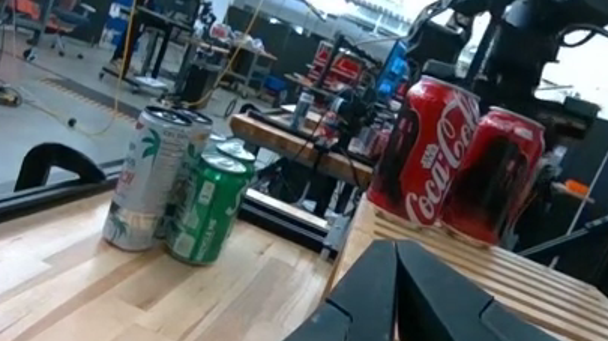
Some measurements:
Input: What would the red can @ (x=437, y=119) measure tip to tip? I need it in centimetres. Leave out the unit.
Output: 12.2
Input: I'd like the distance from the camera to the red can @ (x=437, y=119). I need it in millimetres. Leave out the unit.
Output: 420
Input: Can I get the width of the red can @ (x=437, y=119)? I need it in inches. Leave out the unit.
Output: 2.7
